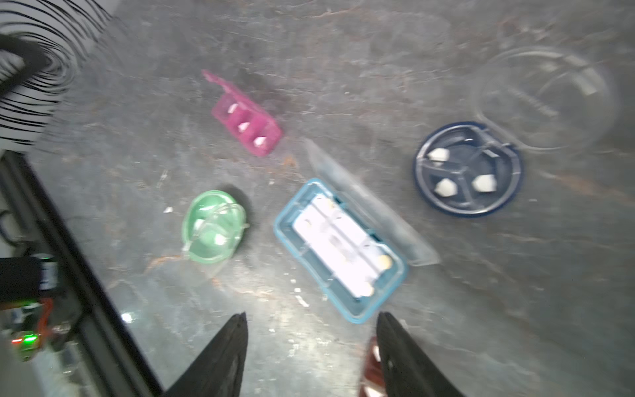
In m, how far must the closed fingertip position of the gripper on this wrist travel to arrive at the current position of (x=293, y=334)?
0.138

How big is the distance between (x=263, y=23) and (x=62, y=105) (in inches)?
16.67

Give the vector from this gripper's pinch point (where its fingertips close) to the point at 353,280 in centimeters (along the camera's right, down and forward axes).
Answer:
(3.7, 1.9, 10.4)

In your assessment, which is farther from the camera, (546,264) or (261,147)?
(261,147)

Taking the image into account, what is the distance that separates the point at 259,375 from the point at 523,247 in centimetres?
25.2

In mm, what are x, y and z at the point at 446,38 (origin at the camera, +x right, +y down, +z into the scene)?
(132, -144, 216)

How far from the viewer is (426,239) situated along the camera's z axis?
0.192m

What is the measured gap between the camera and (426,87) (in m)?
0.214

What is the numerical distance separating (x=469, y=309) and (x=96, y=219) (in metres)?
0.472

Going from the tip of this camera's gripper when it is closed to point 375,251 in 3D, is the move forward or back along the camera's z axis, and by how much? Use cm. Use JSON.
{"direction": "forward", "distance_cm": 10.3}

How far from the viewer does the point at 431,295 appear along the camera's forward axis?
184 millimetres

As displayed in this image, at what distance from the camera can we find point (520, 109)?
187mm

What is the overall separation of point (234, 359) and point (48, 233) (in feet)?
1.520

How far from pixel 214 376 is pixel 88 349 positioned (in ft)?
1.199

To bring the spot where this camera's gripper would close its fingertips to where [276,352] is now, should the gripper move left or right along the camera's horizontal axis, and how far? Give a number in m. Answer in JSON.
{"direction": "left", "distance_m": 0.034}

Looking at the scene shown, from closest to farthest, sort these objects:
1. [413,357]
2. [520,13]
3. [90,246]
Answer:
[413,357] → [520,13] → [90,246]

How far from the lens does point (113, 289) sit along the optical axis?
29.4 centimetres

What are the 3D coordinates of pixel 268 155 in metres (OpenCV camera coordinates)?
(-0.050, -0.046, 0.256)

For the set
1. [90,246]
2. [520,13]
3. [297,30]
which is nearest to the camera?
[520,13]

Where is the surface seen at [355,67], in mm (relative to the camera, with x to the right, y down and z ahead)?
(48, -132, 241)

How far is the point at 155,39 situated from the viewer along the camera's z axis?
0.360 m

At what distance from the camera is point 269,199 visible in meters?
0.246

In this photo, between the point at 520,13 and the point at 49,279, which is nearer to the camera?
the point at 520,13

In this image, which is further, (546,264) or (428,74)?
(428,74)

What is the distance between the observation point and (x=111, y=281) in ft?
0.977

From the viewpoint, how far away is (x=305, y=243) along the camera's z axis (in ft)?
0.713

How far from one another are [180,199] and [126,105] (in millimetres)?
200
